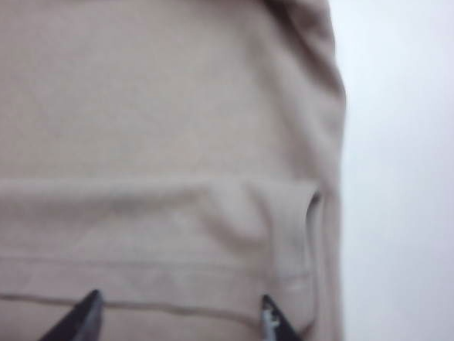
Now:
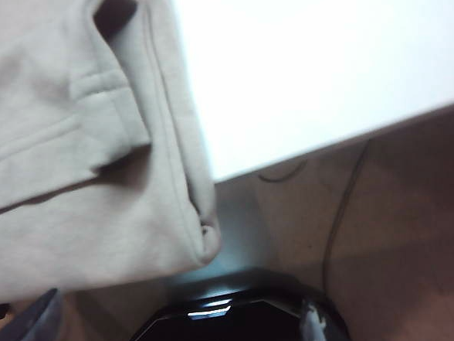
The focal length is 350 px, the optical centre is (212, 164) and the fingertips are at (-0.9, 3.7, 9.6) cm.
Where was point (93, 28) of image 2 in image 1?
[304, 233]
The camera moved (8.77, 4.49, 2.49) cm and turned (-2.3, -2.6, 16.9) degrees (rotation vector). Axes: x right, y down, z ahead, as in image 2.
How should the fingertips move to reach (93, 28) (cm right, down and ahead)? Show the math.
Match in image 1: (304, 233)
Lens distortion: small
With the camera's turn undone = (304, 233) rotated by (2.3, 2.6, -16.9) degrees = (335, 187)
Disparity in x = 335 - 93 = 242 px
Pixels from centre = 335 - 212 = 123 px
Depth = (focal length * move right - pixels from centre * move ahead) / disparity = (350 * 8.77 - 123 * 2.49) / 242 = (3069.5 - 306.27) / 242 = 2763.23 / 242 = 11.4 cm
Right of the camera = (x - centre x) * depth / focal length = (93 - 212) * 11.4 / 350 = -3.9 cm
Down from the camera = (y - centre y) * depth / focal length = (28 - 164) * 11.4 / 350 = -4.4 cm
Offset = (right, down, depth) - fingertips = (-3.9, -4.4, 11.4) - (-0.9, 3.7, 9.6) = (-3.0, -8.1, 1.8) cm
Between the fingers? no
